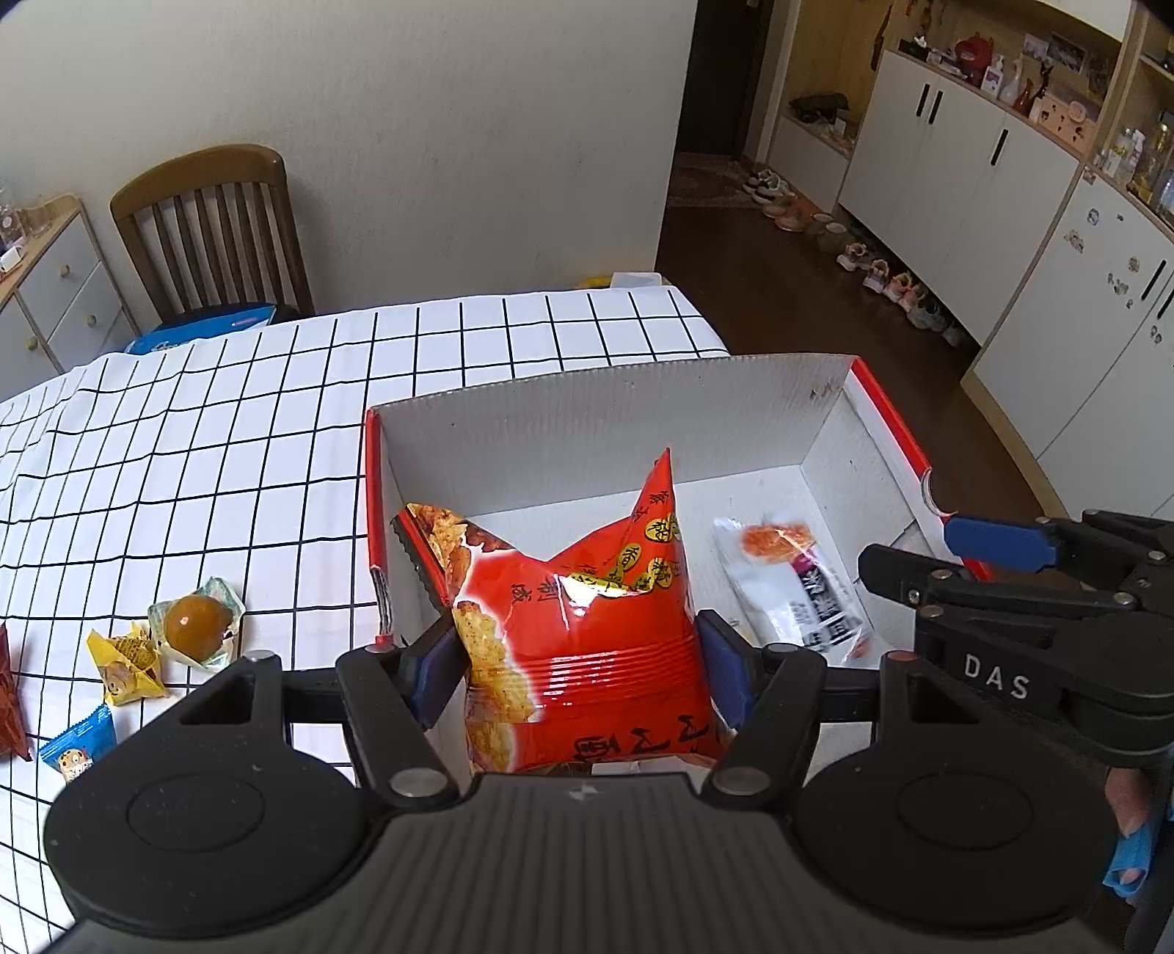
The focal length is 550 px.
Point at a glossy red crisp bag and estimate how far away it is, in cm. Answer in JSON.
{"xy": [587, 646], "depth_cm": 11.5}
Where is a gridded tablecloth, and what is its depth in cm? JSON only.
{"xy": [219, 439], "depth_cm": 35.2}
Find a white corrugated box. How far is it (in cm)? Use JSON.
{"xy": [587, 410], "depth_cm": 27.9}
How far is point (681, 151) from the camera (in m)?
2.36
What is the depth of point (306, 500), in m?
0.33
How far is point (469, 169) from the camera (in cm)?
92.3
